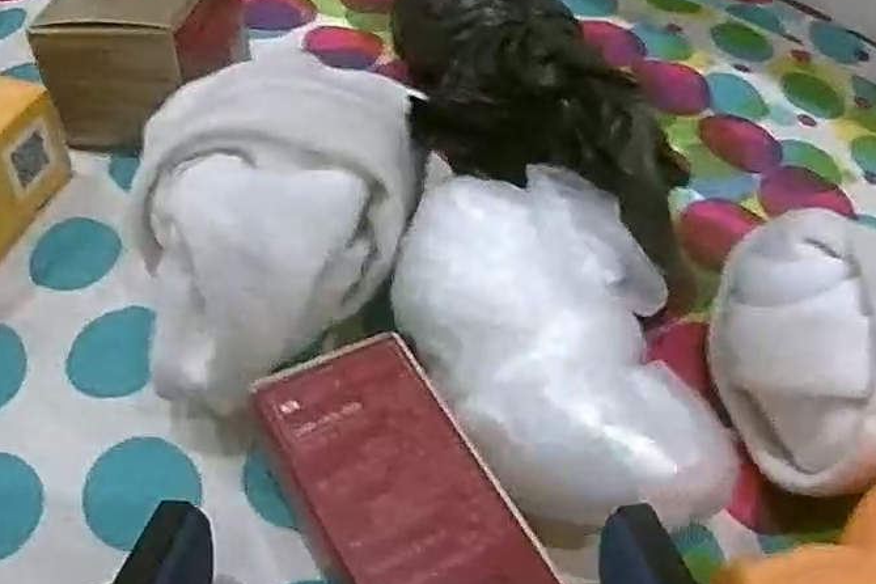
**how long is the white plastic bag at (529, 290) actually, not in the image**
roughly 0.07 metres

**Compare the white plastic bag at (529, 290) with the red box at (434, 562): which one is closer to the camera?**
the red box

